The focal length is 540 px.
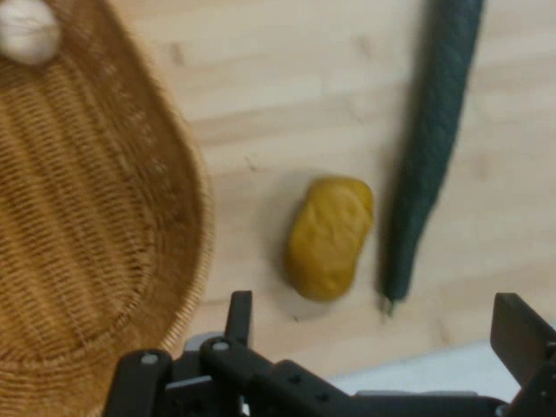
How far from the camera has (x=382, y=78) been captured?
44.3cm

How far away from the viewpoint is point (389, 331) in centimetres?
39.5

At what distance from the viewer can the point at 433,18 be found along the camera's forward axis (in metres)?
0.458

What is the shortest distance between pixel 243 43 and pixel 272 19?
32mm

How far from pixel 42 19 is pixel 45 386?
257 millimetres

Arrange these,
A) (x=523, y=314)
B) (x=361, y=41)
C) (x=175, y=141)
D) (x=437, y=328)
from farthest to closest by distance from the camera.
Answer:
(x=361, y=41) → (x=437, y=328) → (x=175, y=141) → (x=523, y=314)

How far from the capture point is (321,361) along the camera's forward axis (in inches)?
15.25

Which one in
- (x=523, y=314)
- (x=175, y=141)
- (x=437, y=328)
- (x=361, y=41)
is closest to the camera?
(x=523, y=314)

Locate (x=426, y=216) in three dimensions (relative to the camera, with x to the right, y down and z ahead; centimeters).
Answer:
(10.8, 0.6, 39.1)

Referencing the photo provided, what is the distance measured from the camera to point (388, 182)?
0.423 meters

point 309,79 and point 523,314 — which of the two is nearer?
point 523,314

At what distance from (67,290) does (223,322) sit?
11.2 cm

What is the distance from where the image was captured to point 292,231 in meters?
0.367

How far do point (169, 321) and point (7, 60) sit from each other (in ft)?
0.806

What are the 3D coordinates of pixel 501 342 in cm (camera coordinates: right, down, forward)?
(6.8, 4.1, 16.6)

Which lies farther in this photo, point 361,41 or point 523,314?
point 361,41

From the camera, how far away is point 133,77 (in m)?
0.383

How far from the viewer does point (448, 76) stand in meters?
0.406

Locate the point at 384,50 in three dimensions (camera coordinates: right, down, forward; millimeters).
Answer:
(88, -131, 449)

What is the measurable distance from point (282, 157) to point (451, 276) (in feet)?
0.518

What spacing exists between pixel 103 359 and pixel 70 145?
0.524ft

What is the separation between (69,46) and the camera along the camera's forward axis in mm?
416

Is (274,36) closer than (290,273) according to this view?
No
